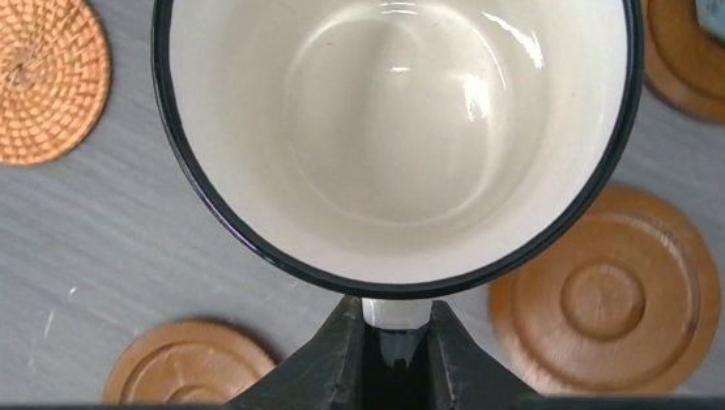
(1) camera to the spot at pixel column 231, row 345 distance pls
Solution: Approximately 29.9 centimeters
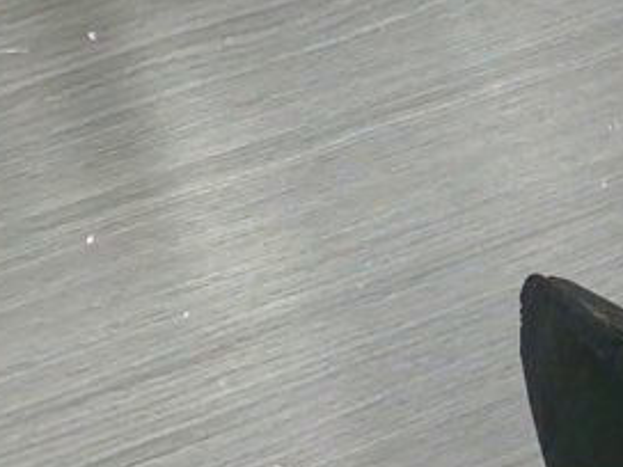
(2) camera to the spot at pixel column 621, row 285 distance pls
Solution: Approximately 41.6 centimeters
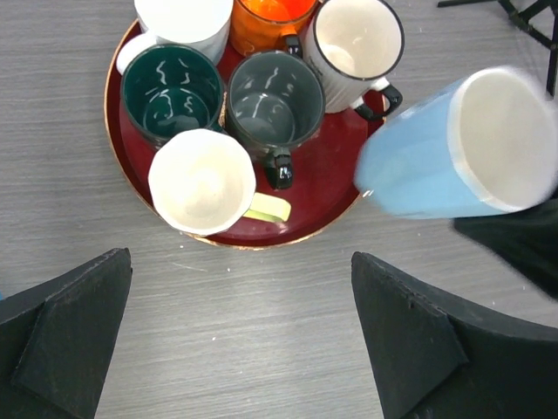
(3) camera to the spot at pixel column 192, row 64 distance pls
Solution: Approximately 34.2 centimeters
